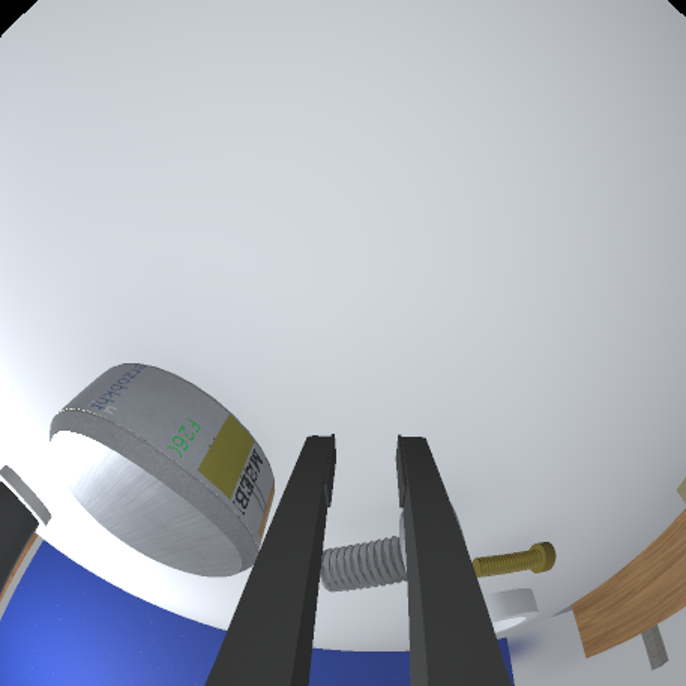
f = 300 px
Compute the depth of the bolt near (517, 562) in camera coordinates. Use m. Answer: about 0.108 metres
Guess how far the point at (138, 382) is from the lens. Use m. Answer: about 0.071 metres
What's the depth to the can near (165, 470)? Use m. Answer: about 0.057 metres
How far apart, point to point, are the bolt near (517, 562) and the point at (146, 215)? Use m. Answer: about 0.213 metres
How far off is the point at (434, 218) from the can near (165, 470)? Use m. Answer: about 0.085 metres
